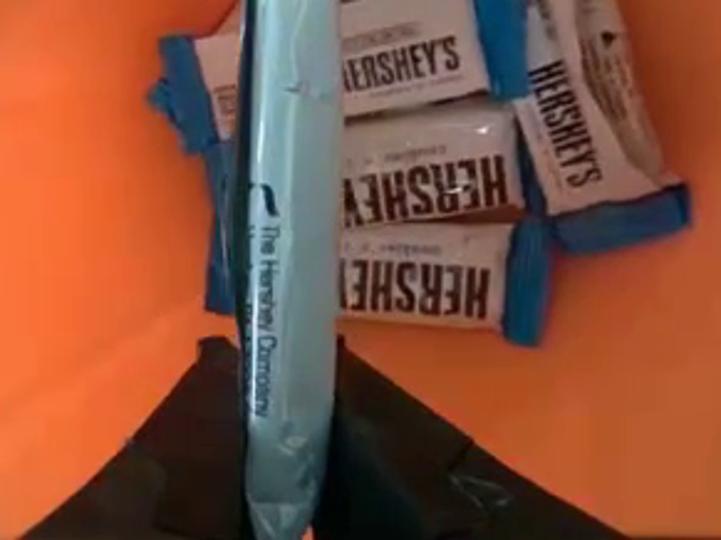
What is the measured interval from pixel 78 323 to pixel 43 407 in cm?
2.6

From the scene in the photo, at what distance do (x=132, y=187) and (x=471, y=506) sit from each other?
0.166m

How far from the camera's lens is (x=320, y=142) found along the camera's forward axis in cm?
7.7

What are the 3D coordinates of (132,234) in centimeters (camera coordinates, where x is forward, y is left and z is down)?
(20.8, 6.1, -1.0)

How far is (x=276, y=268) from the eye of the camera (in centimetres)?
7.7

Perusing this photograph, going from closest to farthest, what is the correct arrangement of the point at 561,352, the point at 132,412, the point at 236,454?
1. the point at 236,454
2. the point at 132,412
3. the point at 561,352

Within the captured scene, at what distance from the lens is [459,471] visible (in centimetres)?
7.2

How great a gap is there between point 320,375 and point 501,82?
0.459ft

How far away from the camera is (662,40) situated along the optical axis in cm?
19.1

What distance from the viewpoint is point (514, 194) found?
0.217 m

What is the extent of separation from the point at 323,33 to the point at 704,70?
0.130m

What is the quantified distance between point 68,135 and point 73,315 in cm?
4.6

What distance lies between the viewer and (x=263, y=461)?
0.079 m

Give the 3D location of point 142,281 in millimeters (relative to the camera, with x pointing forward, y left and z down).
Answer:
(206, 58, 3)

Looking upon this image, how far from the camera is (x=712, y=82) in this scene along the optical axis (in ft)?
0.592

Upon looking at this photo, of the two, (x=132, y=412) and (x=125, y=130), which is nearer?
(x=132, y=412)

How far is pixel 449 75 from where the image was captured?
0.206 meters

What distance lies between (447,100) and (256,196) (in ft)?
0.469

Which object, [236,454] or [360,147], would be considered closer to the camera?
[236,454]

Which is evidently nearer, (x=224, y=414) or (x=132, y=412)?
(x=224, y=414)

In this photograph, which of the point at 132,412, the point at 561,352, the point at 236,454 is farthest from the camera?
the point at 561,352

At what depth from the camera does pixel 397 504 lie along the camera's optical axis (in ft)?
0.219

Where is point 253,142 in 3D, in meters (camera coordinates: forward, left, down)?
(0.077, 0.010, -0.012)
